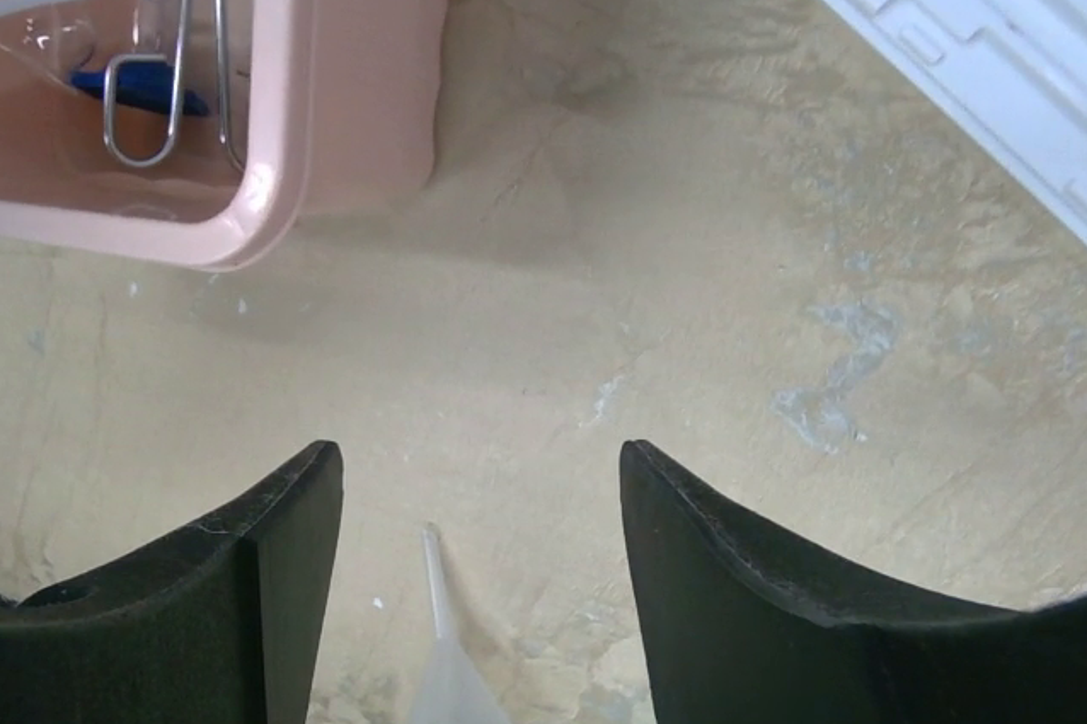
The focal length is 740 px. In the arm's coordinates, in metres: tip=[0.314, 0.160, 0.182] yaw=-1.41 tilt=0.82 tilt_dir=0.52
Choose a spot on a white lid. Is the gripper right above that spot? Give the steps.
White lid: pixel (1043, 43)
Where the gripper would land: (630, 358)
Gap right in the picture ≈ 0.131 m
Gap up in the picture ≈ 0.107 m
Picture right, in the arm's axes = (cos(yaw), sin(yaw)) = (cos(-1.41), sin(-1.41)) = (0.160, -0.987)
Picture up, in the arm's axes = (-sin(yaw), cos(yaw)) = (0.987, 0.160)
Move = gap right × picture right + gap up × picture up = 0.131 × (0.160, -0.987) + 0.107 × (0.987, 0.160) = (0.127, -0.112) m
Goal = tip + move = (0.314, 0.160) + (0.127, -0.112) = (0.441, 0.048) m
Length of the move = √(0.127² + (-0.112)²) = 0.169 m
Lined up (within 0.02 m)? 0.169 ≥ 0.02, so no
